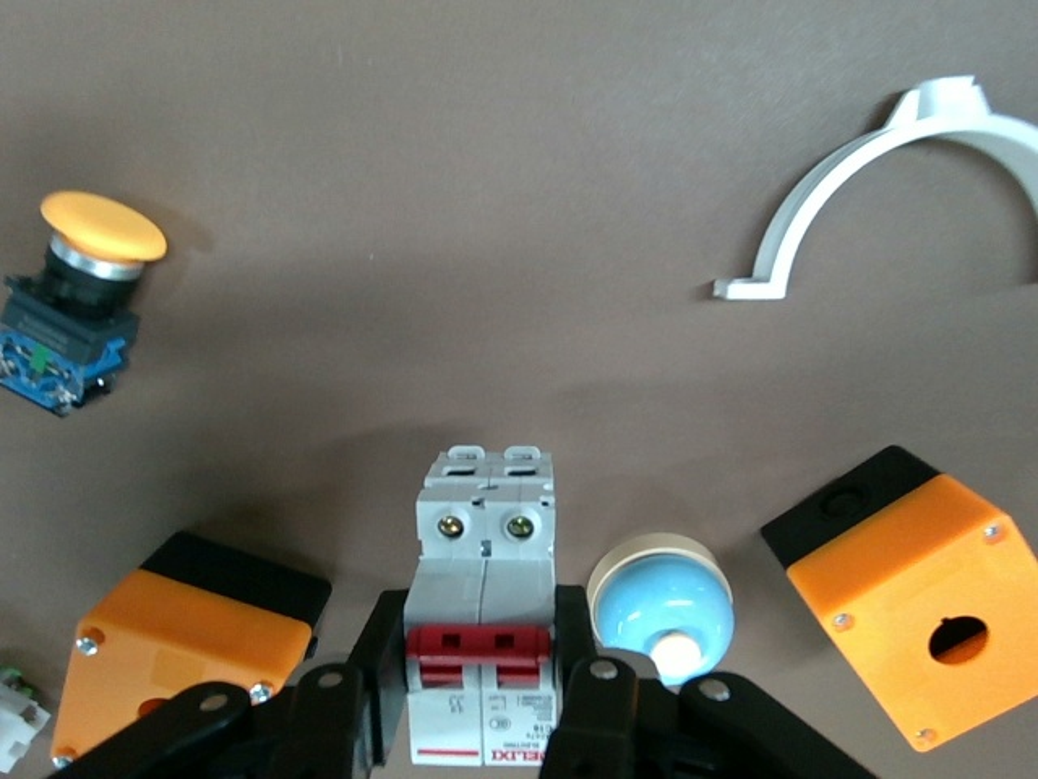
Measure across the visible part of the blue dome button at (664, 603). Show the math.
Real span ≈ 6.4 cm
Edges: (595, 565), (731, 641)
Span in pixels = sqrt((731 - 595)^2 + (641 - 565)^2) = 156 px
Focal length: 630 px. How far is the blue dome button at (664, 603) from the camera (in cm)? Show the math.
Depth = focal length * real span / span in pixels = 630 * 6.4 / 156 = 25.8 cm
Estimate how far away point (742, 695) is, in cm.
10.6
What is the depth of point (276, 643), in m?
0.245
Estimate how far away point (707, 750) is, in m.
0.101
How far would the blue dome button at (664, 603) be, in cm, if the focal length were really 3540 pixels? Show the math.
Depth = focal length * real span / span in pixels = 3540 * 6.4 / 156 = 145.2 cm
